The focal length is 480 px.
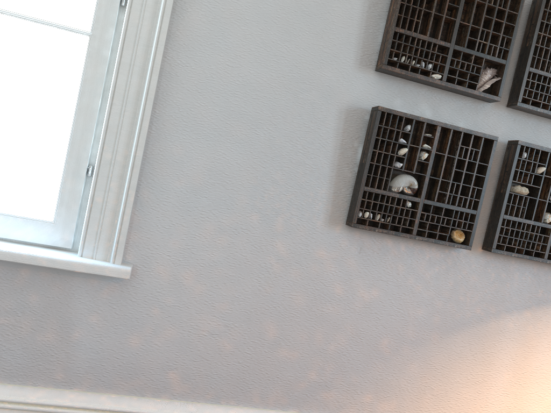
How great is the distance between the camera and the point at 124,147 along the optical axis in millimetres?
1469

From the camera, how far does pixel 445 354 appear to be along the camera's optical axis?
1.78 m

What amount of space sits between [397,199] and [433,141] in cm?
23

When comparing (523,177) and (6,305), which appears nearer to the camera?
(6,305)

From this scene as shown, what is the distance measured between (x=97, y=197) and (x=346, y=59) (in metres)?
0.93

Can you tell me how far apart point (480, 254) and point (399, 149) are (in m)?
0.52

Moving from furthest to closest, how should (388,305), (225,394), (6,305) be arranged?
(388,305) > (225,394) > (6,305)

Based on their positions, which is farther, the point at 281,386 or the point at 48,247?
the point at 281,386

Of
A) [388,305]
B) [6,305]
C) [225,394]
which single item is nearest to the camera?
[6,305]

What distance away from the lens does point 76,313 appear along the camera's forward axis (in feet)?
4.87

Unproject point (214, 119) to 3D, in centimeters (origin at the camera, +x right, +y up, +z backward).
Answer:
(-20, 27, -154)

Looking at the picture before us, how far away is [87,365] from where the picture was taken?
4.92 feet

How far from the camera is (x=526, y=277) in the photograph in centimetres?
183

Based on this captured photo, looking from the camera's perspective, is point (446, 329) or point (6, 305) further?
point (446, 329)

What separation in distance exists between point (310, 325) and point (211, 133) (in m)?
0.74

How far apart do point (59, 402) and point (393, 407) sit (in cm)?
113

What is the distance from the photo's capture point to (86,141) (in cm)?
150

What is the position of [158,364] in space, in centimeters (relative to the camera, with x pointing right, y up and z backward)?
(-38, -52, -155)

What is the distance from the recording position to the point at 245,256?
1591 millimetres

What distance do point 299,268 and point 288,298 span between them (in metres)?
0.11

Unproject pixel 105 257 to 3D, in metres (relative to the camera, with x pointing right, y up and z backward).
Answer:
(-0.52, -0.17, -1.47)

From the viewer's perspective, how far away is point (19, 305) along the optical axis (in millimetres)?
1447

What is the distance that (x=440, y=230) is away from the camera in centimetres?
173
